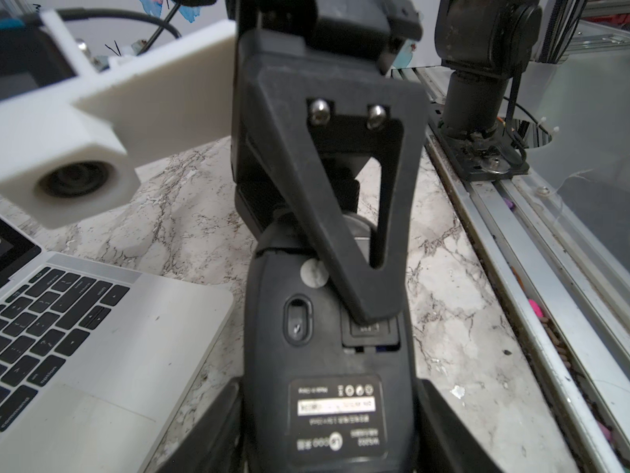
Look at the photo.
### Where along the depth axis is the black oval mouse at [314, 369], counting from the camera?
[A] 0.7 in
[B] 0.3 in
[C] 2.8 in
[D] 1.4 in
[C]

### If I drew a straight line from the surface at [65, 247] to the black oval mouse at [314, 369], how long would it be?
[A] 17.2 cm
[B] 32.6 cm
[B]

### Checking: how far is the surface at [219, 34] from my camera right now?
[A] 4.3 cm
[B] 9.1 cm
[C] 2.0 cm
[B]

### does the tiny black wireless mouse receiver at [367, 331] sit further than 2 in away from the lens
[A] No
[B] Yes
[B]

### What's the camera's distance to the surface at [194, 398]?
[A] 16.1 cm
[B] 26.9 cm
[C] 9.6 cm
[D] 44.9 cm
[A]

